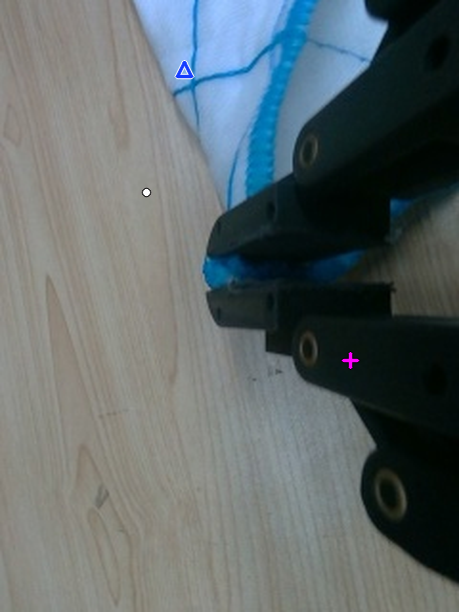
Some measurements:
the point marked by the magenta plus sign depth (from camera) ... 62 millimeters
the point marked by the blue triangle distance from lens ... 146 millimeters
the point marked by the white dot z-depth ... 153 millimeters
